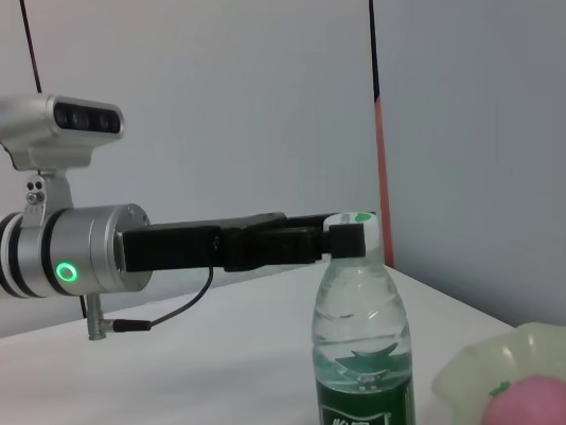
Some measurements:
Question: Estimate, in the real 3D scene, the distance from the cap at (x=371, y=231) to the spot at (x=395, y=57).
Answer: About 49.3 centimetres apart.

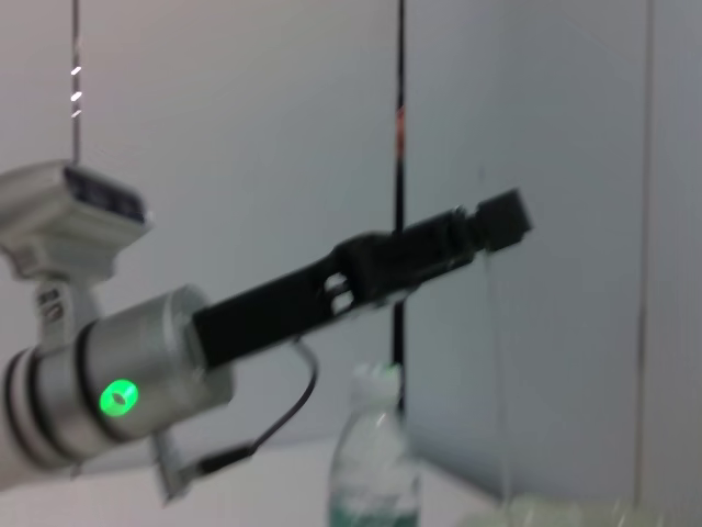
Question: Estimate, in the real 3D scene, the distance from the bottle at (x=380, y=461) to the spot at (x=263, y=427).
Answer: About 47.9 centimetres apart.

